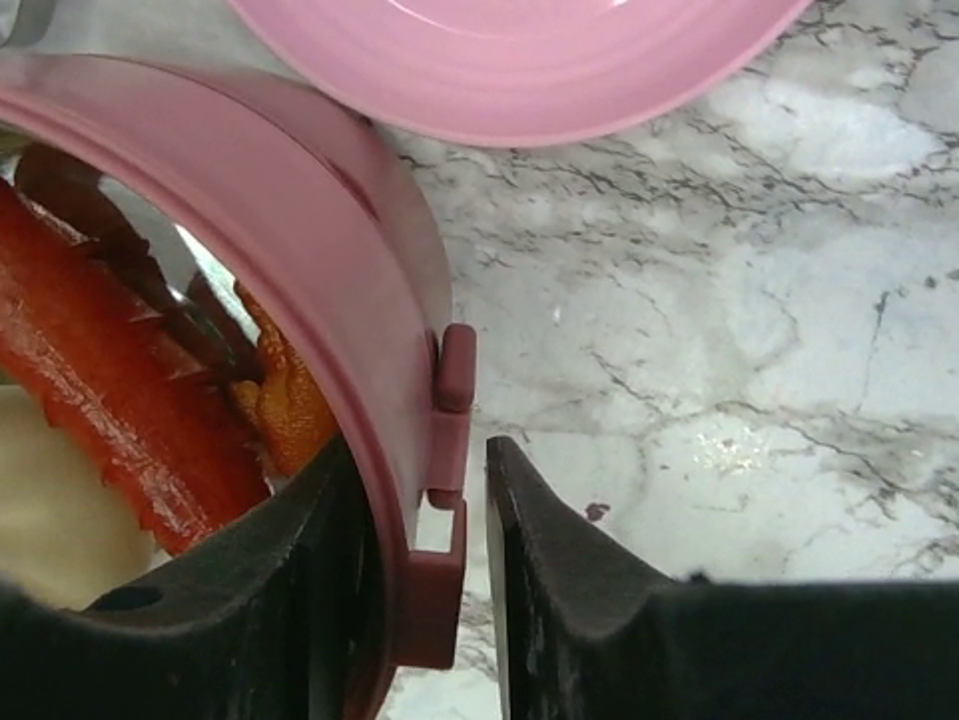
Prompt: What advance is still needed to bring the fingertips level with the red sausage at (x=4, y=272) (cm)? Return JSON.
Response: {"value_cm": 1.8}

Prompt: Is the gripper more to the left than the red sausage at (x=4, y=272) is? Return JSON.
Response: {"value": false}

